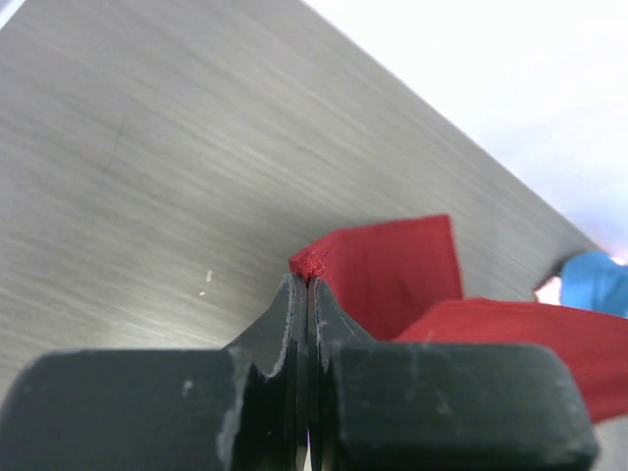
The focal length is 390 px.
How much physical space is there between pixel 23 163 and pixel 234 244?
18.8cm

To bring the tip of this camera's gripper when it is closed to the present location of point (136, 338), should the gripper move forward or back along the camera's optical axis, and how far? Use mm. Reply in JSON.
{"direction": "forward", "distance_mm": 184}

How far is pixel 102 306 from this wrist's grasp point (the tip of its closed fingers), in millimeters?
251

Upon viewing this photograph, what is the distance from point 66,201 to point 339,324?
318 millimetres

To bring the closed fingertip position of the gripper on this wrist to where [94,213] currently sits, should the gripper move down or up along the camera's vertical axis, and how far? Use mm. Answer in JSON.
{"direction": "up", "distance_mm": 39}

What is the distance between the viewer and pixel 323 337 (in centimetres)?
8.6

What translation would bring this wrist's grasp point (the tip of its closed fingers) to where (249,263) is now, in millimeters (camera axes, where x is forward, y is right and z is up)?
(247, -63, -8)

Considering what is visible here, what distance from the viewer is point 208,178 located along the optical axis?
388 millimetres

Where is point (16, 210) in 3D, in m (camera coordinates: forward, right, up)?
(0.304, -0.238, 0.022)

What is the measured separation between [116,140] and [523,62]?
0.472m

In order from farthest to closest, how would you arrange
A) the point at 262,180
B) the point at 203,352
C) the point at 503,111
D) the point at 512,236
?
the point at 512,236 > the point at 503,111 > the point at 262,180 > the point at 203,352

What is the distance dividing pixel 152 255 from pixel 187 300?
0.173ft

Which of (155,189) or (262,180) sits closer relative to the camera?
(155,189)

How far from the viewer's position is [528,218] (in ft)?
2.168

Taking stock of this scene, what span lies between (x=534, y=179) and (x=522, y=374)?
0.724 metres

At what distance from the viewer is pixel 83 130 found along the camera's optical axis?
33.7cm

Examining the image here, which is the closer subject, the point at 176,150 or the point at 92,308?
the point at 92,308

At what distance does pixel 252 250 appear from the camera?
15.74 inches

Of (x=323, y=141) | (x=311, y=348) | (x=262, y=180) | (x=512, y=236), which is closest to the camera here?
(x=311, y=348)

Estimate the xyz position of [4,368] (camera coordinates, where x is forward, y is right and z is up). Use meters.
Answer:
(0.285, -0.232, -0.098)

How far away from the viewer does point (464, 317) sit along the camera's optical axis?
1.057 ft

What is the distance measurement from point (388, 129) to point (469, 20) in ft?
0.508

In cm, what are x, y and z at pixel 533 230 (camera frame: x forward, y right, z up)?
(66.2, 37.8, 1.3)

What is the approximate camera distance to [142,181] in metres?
0.356

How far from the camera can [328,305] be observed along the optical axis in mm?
109

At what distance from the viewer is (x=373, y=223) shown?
0.486 meters

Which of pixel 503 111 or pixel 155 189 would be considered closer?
pixel 155 189
